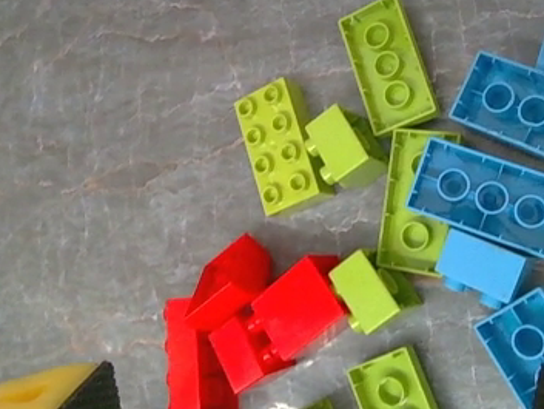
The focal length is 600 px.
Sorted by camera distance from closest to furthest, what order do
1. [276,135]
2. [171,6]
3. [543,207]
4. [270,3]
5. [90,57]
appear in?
[543,207], [276,135], [270,3], [171,6], [90,57]

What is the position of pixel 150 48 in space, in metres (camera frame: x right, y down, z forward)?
(-0.076, -0.098, 0.378)

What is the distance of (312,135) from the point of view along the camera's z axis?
0.910 ft

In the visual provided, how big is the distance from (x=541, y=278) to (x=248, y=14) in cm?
21.0

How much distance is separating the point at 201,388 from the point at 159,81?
18.2 centimetres

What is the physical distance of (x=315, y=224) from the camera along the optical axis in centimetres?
30.8

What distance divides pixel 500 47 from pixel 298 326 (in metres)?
0.157

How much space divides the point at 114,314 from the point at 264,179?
138 millimetres

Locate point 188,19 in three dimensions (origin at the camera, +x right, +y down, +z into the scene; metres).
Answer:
(-0.050, -0.112, 0.364)

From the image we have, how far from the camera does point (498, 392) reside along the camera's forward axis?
256 mm

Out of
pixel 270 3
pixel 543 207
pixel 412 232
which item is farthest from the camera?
pixel 270 3

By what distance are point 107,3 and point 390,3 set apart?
20.7 cm

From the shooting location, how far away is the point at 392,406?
0.878ft

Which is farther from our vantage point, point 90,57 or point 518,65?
point 90,57

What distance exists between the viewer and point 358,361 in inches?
11.44

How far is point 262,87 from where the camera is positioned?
33.1 cm

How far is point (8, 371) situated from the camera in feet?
1.378

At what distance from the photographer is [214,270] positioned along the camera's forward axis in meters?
0.306

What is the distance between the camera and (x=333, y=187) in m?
0.303

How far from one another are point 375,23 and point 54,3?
0.255 metres

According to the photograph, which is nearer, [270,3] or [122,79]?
[270,3]

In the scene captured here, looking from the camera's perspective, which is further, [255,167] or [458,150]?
[255,167]

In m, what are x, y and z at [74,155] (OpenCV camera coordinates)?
(-0.128, -0.033, 0.404)
